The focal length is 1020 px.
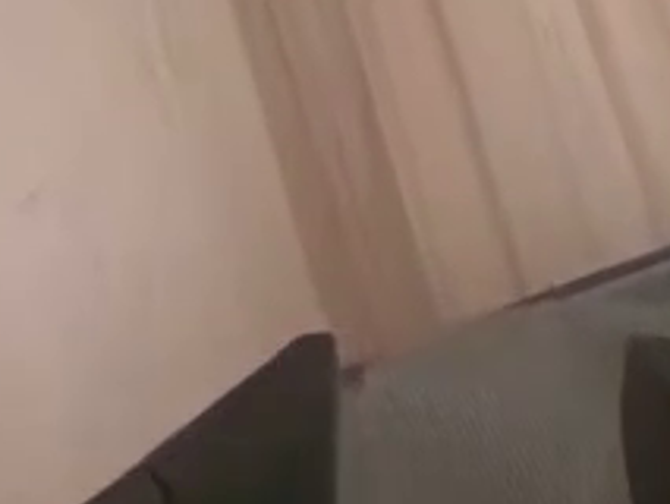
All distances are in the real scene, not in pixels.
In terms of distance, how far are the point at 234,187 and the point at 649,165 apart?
107 mm

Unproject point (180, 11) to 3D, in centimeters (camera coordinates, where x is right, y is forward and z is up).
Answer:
(-3.8, 25.5, 6.0)

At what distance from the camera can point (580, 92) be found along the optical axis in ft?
0.859

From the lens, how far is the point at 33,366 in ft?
0.812

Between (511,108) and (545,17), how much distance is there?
1.04 inches

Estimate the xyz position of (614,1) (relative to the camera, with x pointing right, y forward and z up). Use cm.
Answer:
(7.4, 26.4, 6.6)

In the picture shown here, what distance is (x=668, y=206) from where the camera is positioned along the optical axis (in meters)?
0.262

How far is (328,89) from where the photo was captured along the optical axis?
0.844 feet

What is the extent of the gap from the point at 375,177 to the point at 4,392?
10.2 centimetres

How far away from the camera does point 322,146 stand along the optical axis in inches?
10.08

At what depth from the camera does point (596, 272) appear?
0.851 ft

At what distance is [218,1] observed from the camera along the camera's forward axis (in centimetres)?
25.6

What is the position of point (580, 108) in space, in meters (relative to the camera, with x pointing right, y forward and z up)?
(0.064, 0.262, 0.037)

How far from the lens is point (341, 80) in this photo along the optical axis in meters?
0.257

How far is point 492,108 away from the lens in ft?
0.853
